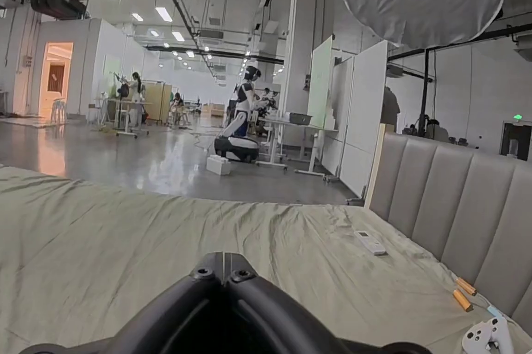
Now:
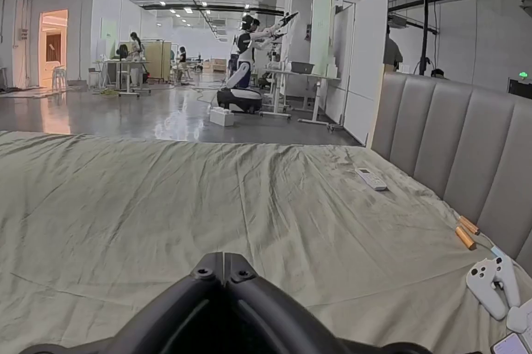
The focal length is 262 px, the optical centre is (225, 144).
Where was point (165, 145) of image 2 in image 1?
[164, 200]
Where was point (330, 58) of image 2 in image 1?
[328, 110]
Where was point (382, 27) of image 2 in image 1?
[381, 83]
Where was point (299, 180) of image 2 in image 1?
[299, 245]
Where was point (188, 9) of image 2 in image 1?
[190, 53]
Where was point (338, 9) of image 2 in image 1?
[337, 61]
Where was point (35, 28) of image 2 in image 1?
[40, 57]
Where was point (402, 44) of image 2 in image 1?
[399, 93]
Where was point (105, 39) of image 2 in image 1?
[108, 76]
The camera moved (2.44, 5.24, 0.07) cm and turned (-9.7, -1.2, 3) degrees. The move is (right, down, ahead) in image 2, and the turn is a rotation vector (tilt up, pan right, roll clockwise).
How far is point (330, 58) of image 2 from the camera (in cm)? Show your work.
Match in image 1: (328, 110)
Lens distortion: too large to triangulate
Depth ≈ 348.3 cm
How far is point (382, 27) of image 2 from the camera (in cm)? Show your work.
Match in image 1: (381, 83)
Lens distortion: too large to triangulate
Depth ≈ 215.1 cm
